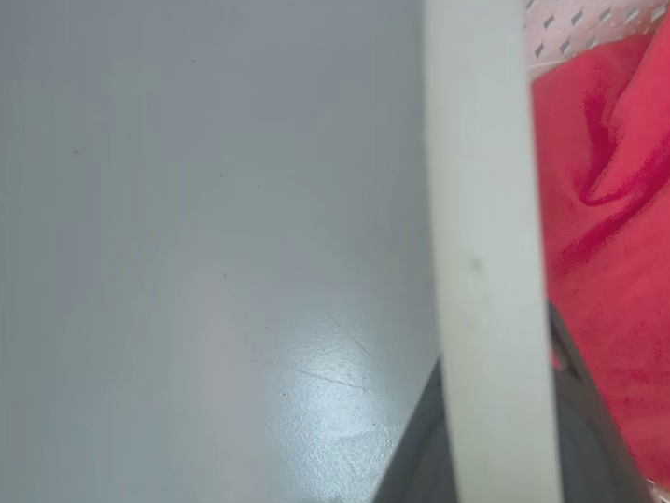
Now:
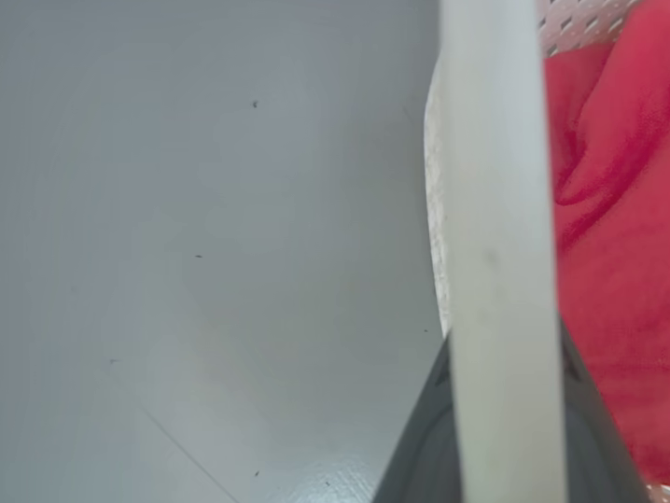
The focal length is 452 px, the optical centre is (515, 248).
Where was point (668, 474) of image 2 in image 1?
out of view
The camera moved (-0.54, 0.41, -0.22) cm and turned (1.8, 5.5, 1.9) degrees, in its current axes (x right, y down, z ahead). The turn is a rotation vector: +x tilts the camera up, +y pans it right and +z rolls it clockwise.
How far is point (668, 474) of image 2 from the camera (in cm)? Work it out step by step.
Same point in image 1: out of view, so can't triangulate
Depth: about 16.9 cm
